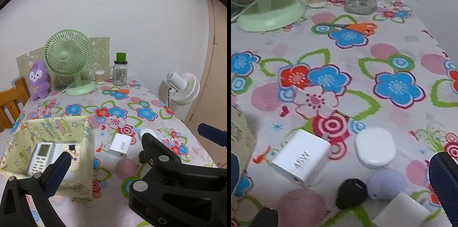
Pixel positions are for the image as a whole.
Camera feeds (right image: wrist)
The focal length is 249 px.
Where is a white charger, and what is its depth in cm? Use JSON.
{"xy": [300, 163], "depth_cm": 25.6}
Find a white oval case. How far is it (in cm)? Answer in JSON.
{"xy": [374, 147], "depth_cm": 27.8}
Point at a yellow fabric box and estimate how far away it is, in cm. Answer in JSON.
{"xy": [231, 128], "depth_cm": 24.2}
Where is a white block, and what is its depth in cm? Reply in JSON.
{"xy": [400, 219], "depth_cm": 20.3}
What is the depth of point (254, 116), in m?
0.343
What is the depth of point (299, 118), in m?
0.336
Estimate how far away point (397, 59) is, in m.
0.431
